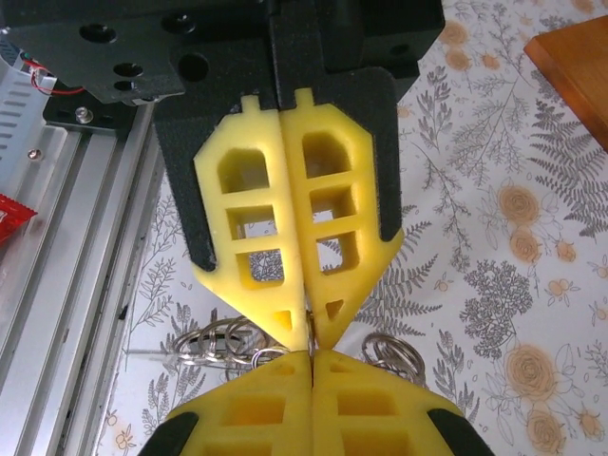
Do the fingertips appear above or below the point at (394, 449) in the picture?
above
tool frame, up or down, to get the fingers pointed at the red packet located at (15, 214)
down
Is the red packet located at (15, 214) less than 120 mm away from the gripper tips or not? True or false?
false
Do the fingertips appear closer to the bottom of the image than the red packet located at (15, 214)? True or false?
true
